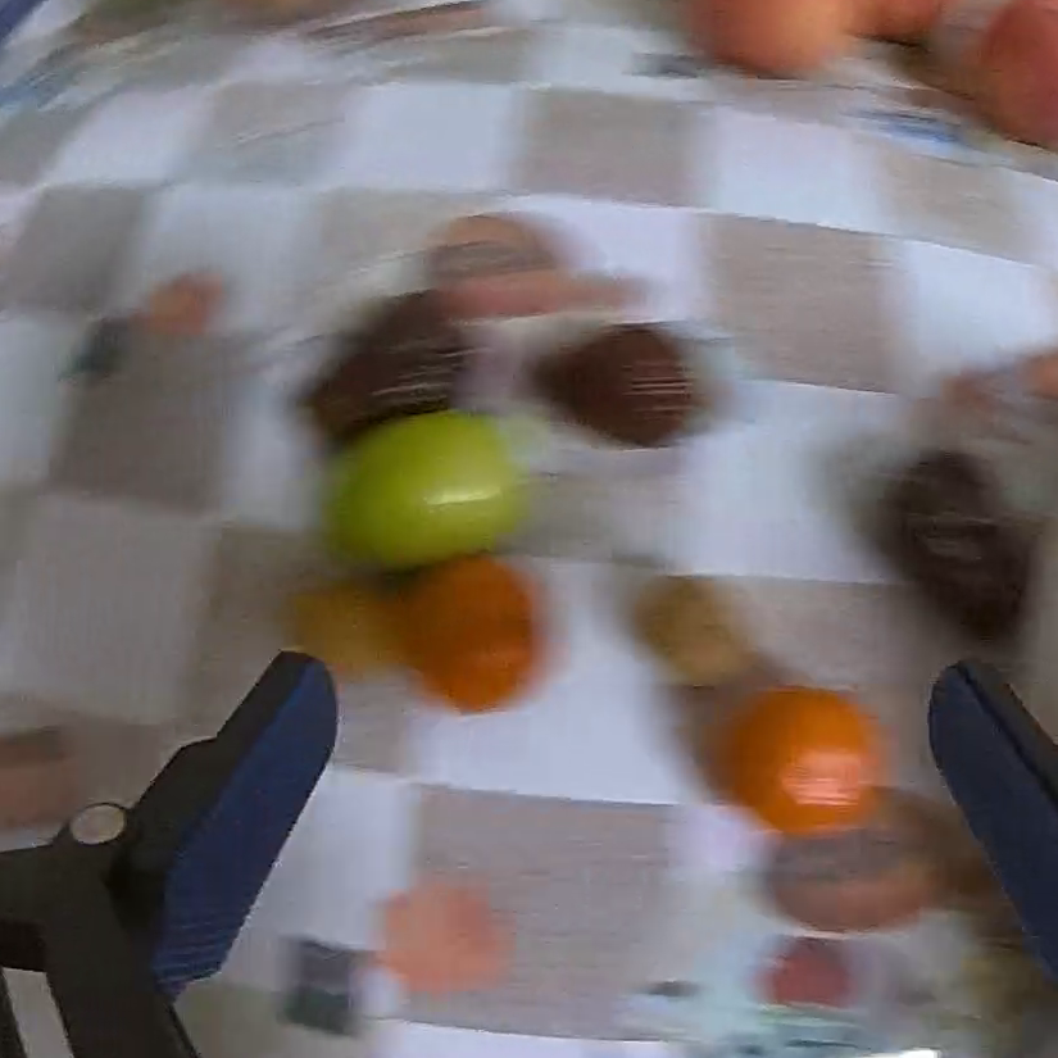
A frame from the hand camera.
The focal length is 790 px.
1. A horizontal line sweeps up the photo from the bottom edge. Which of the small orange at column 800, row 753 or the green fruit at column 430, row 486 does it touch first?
The small orange
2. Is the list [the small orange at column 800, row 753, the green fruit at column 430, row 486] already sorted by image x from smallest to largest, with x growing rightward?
No
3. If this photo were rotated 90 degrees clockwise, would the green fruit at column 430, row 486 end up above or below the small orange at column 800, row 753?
Above
